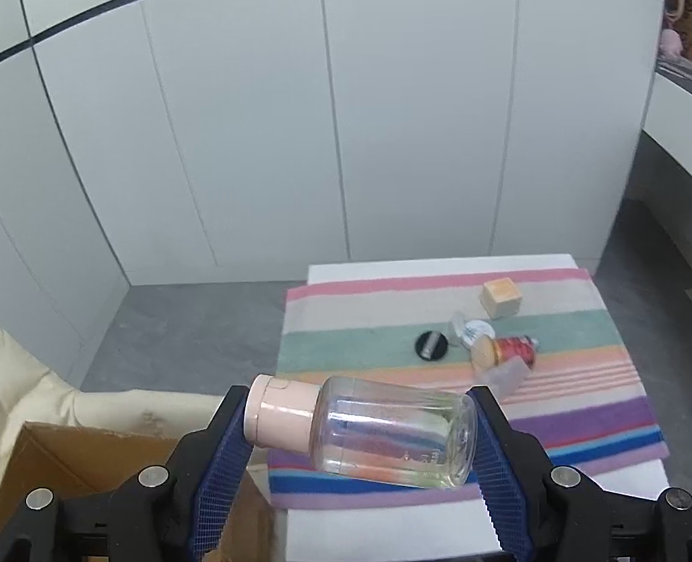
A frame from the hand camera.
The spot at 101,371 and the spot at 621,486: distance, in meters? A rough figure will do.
1.46 m
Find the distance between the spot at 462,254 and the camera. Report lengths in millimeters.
1330 mm
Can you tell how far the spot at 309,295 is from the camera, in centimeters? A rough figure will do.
76 cm
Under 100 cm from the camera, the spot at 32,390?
yes
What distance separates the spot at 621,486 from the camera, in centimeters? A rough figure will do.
43 cm
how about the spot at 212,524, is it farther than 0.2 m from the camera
no
